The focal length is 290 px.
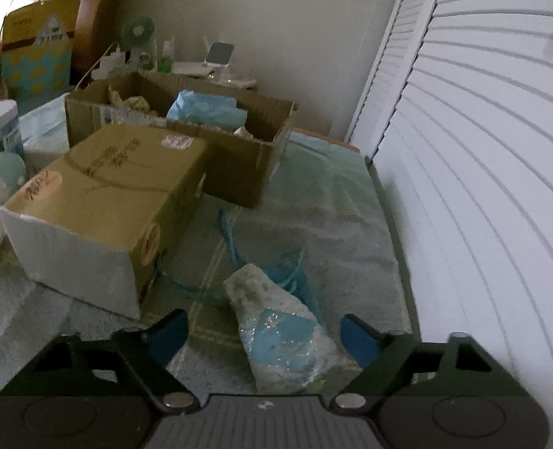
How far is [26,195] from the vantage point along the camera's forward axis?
0.386 feet

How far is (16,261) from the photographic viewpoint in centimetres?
14.5

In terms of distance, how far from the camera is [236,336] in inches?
6.15

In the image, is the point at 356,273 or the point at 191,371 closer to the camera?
the point at 191,371

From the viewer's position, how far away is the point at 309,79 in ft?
2.841

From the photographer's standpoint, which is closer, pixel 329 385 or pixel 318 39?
pixel 329 385

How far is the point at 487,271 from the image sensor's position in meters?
0.149

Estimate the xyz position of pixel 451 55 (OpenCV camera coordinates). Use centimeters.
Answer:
(20.0, -19.8, 24.6)

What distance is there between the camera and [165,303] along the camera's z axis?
6.30 inches

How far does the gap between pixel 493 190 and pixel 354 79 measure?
0.801 meters

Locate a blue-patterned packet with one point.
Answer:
(283, 339)

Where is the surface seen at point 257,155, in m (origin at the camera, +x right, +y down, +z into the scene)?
(-0.015, -0.053, 0.220)

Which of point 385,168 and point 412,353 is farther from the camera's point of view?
point 385,168

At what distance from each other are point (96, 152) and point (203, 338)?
5.45 inches

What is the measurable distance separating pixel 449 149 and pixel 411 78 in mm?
203

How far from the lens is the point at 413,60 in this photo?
0.359 metres

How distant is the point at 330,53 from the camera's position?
0.803m

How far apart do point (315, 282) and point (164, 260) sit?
4.06 inches
